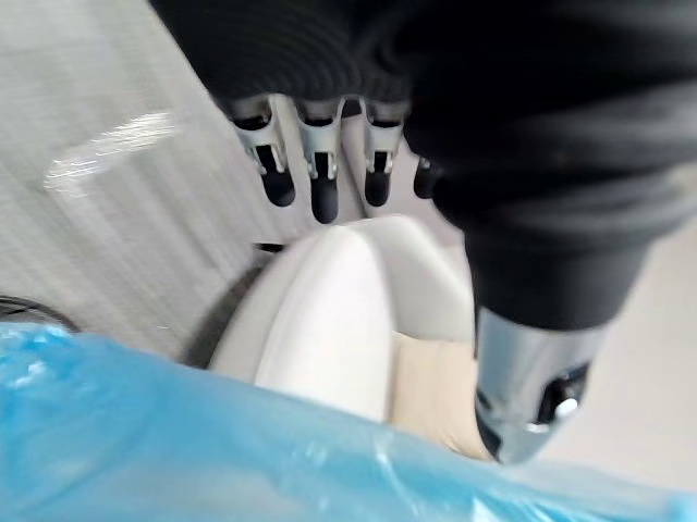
From this vantage point, how far off is pixel [525, 313]? Use cm.
=> 6.4 cm.
Tell me if pixel [419, 376] is farther away than pixel [500, 419].
=> Yes.
In this picture, how far from the camera is pixel [104, 99]? Use cm.
=> 68.7 cm.
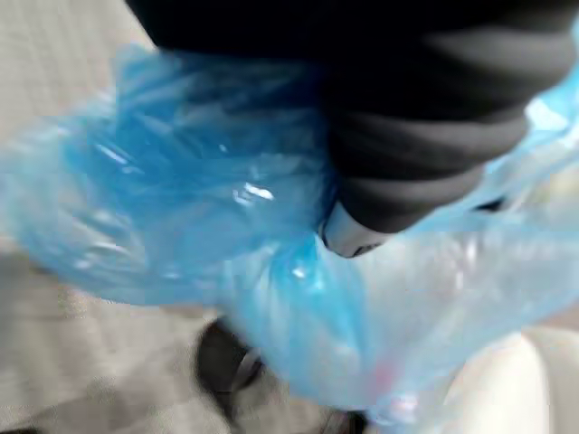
From this vantage point, how far off is pixel [333, 201]? Use cm.
=> 8.9 cm.
Tell me if pixel [204, 366] is farther away than pixel [520, 165].
=> Yes.
In this picture, how far from the camera is pixel [380, 238]? Use cm.
=> 9.1 cm.
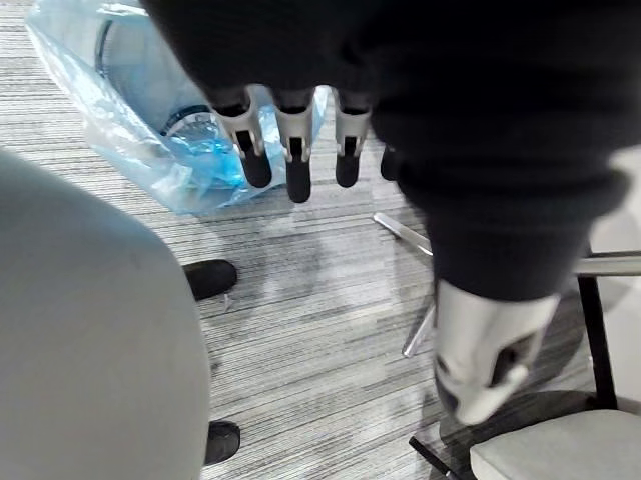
From this vantage point, how far off is pixel [241, 391]? Use cm.
=> 54.9 cm.
Tell me if pixel [6, 330] is farther away than pixel [601, 464].
=> No.
In this picture, how far from the camera is pixel [472, 383]? Use cm.
=> 6.5 cm.
